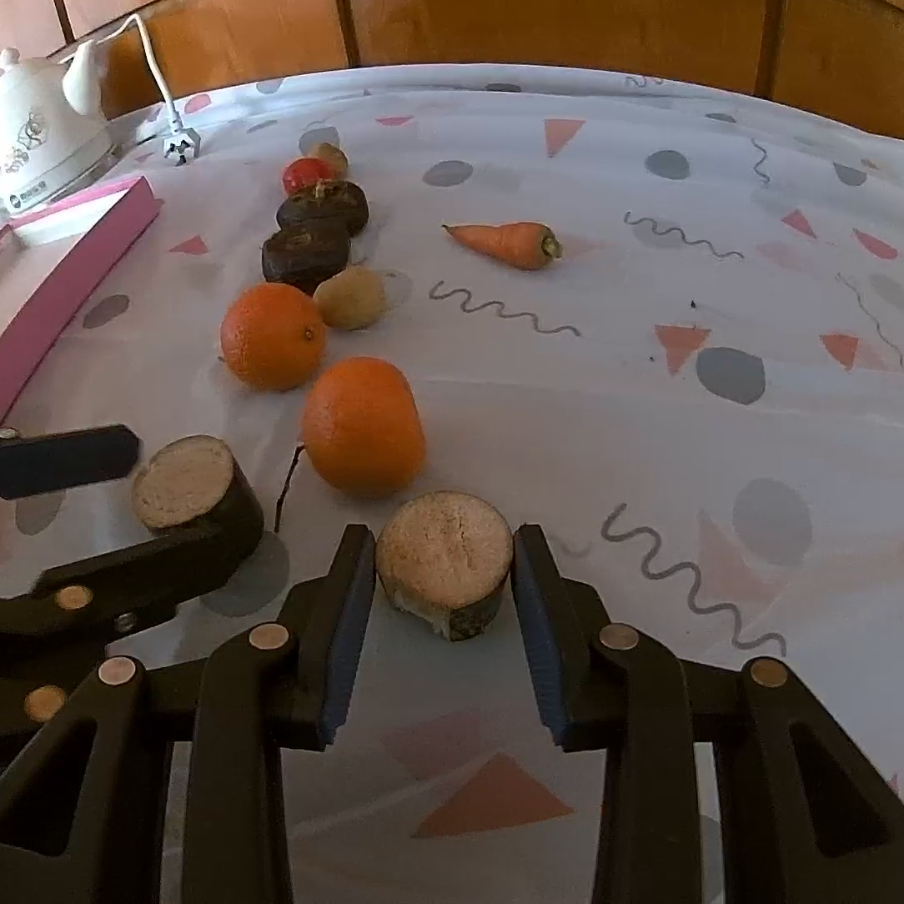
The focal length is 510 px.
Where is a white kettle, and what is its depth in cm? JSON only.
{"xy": [37, 142], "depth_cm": 33.4}
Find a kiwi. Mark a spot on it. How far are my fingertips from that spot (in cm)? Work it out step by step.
Where the fingertips would meet: pixel (444, 542), depth ≈ 12.9 cm
Kiwi: pixel (351, 298), depth ≈ 19.7 cm
Forward = object depth - fingertip depth = 19.7 - 12.9 = 6.8 cm
Right of the fingertips ≈ -3.6 cm
Down from the fingertips ≈ -7.7 cm
Distance = √(forward² + right² + down²) = √(6.8² + (-3.6)² + (-7.7)²) = 10.9 cm
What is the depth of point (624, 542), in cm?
13.7
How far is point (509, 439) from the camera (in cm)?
16.5
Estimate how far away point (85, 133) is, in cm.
37.8
